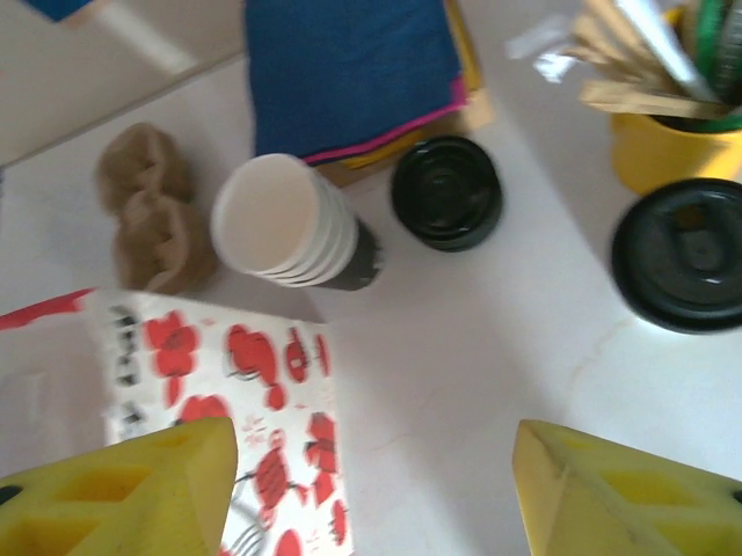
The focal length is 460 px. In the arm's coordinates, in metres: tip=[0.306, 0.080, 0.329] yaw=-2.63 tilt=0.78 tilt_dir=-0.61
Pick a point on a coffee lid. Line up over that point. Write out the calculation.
Coffee lid: at (684, 269)
Spot straight below the gripper: (520, 395)
Gap right in the image ~ 0.100 m
Gap up in the image ~ 0.072 m
Image right, in the arm's axes = (cos(yaw), sin(yaw)) = (cos(-2.63), sin(-2.63)) = (-0.872, -0.490)
Image up, in the arm's axes = (-sin(yaw), cos(yaw)) = (0.490, -0.872)
Move = gap right * image right + gap up * image up = 0.100 * (-0.872, -0.490) + 0.072 * (0.490, -0.872) = (-0.052, -0.112) m
Goal = tip + move = (0.306, 0.080) + (-0.052, -0.112) = (0.254, -0.032) m
Distance to move = sqrt((-0.052)**2 + (-0.112)**2) = 0.123 m
Already lined up (within 0.02 m)? 0.123 >= 0.02, so no
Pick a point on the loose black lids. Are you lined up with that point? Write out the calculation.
Loose black lids: at (446, 194)
Spot straight below the gripper: (520, 395)
Gap right in the image ~ -0.045 m
Gap up in the image ~ 0.166 m
Image right, in the arm's axes = (cos(yaw), sin(yaw)) = (cos(-2.63), sin(-2.63)) = (-0.872, -0.490)
Image up, in the arm's axes = (-sin(yaw), cos(yaw)) = (0.490, -0.872)
Move = gap right * image right + gap up * image up = -0.045 * (-0.872, -0.490) + 0.166 * (0.490, -0.872) = (0.121, -0.123) m
Goal = tip + move = (0.306, 0.080) + (0.121, -0.123) = (0.427, -0.043) m
Distance to move = sqrt(0.121**2 + (-0.123)**2) = 0.173 m
Lined up (within 0.02 m)? 0.173 >= 0.02, so no
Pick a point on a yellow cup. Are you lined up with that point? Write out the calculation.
Yellow cup: at (673, 151)
Spot straight below the gripper: (520, 395)
Gap right in the image ~ 0.110 m
Gap up in the image ~ 0.155 m
Image right, in the arm's axes = (cos(yaw), sin(yaw)) = (cos(-2.63), sin(-2.63)) = (-0.872, -0.490)
Image up, in the arm's axes = (-sin(yaw), cos(yaw)) = (0.490, -0.872)
Move = gap right * image right + gap up * image up = 0.110 * (-0.872, -0.490) + 0.155 * (0.490, -0.872) = (-0.020, -0.189) m
Goal = tip + move = (0.306, 0.080) + (-0.020, -0.189) = (0.286, -0.109) m
Distance to move = sqrt((-0.020)**2 + (-0.189)**2) = 0.190 m
Lined up (within 0.02 m)? 0.190 >= 0.02, so no
